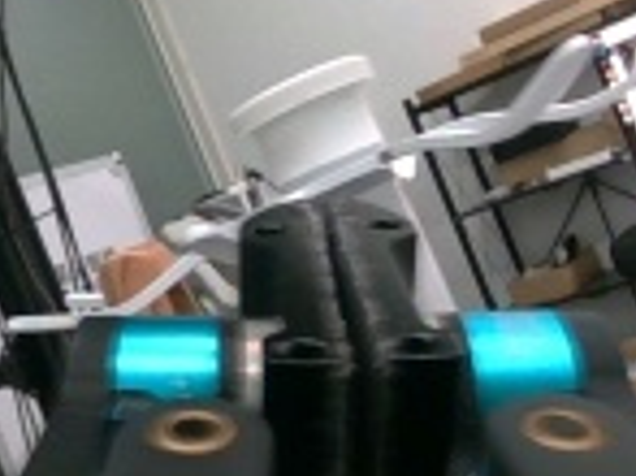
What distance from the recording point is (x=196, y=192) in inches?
146.36

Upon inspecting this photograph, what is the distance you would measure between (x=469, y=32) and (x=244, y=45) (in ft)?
3.045

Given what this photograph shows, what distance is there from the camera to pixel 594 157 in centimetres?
289.8

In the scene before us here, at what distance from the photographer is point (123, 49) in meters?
3.693

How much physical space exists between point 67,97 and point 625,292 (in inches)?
79.63

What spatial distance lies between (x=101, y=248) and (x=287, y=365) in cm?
236.5

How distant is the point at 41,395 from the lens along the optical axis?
1422 millimetres

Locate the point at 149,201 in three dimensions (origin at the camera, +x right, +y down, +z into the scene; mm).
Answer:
(-645, -139, 3527)

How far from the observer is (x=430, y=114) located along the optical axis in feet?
10.671

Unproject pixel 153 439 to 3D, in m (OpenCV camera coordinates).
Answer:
(-0.012, 0.015, 0.068)

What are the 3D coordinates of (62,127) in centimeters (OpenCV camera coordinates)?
(-92.6, -39.9, 333.0)

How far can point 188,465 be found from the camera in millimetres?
65

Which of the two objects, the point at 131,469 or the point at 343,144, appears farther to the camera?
the point at 343,144

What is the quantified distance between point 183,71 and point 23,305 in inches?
99.85

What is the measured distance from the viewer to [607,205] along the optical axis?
118.89 inches

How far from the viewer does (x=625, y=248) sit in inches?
114.11

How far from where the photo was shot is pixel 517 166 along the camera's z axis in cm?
309.8

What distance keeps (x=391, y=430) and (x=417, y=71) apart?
10.647ft

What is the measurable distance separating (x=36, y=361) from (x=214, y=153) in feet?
8.099
